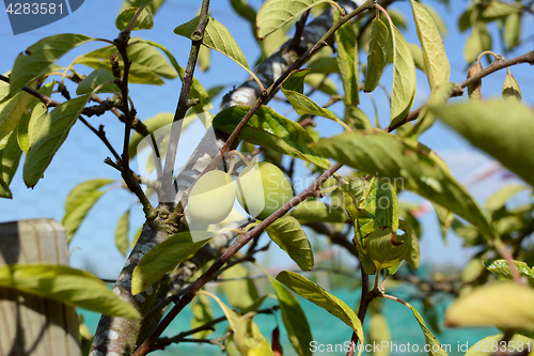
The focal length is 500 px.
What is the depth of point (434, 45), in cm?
27.1
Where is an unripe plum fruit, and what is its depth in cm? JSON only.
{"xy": [263, 189], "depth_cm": 28.9}
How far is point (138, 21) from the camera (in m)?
0.290
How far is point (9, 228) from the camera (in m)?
0.199
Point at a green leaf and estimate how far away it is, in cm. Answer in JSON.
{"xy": [405, 169], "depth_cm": 19.1}
